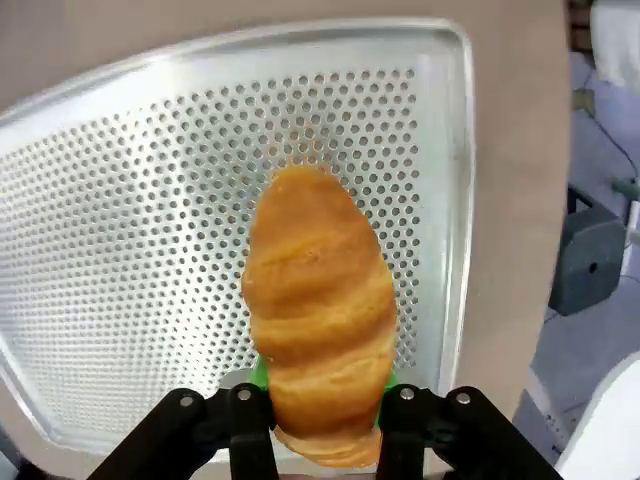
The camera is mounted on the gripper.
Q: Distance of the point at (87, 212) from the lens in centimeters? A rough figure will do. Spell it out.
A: Nineteen centimetres
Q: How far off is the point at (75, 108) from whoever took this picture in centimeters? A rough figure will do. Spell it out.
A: Seventeen centimetres
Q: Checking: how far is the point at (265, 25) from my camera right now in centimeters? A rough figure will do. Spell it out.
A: Sixteen centimetres
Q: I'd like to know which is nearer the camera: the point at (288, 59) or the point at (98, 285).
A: The point at (288, 59)
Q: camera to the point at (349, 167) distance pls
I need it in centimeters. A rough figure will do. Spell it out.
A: Twenty centimetres
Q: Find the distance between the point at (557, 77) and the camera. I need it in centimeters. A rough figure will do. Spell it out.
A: Eighteen centimetres
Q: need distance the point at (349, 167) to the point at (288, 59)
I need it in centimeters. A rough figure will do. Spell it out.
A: Seven centimetres
